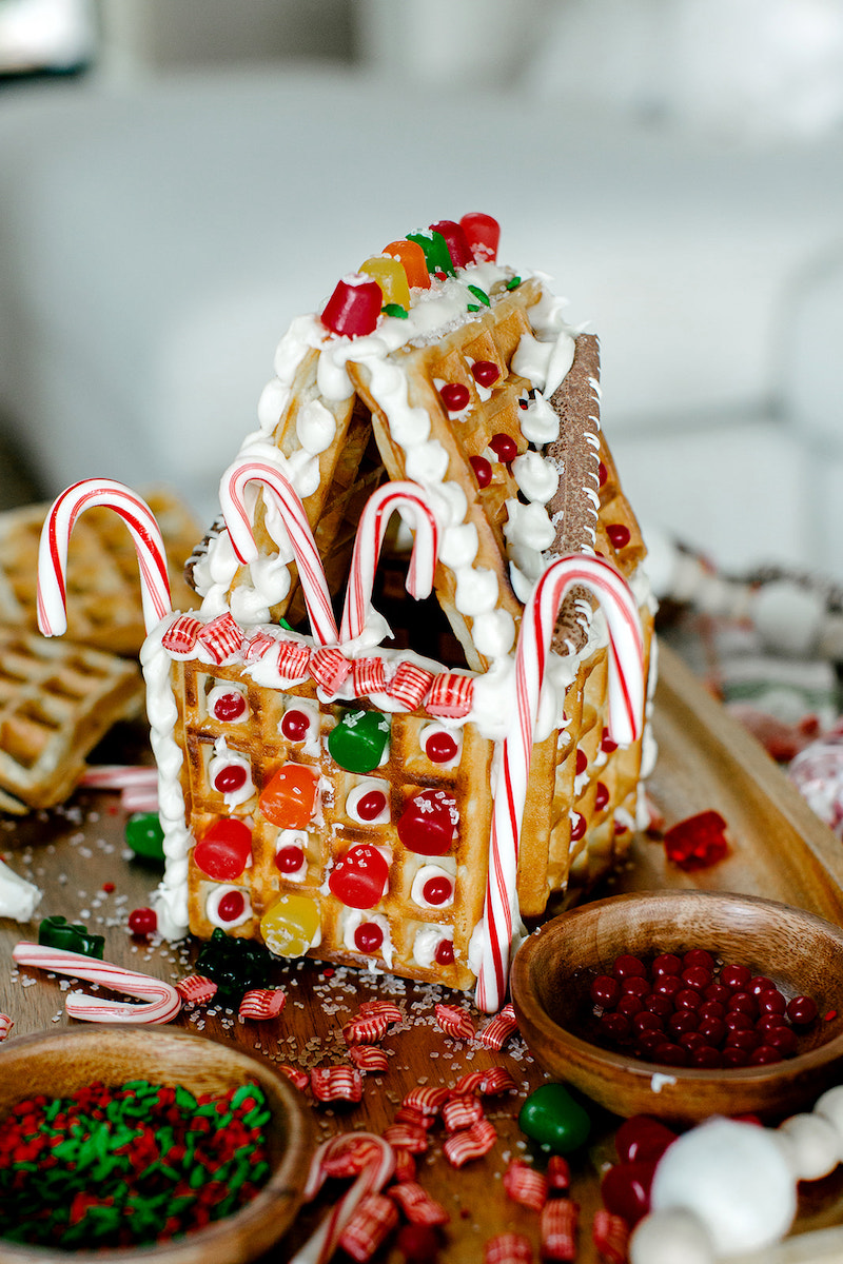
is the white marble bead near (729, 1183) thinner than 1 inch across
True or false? False.
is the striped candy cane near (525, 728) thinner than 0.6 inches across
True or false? False.
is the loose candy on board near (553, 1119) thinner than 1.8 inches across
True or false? True.
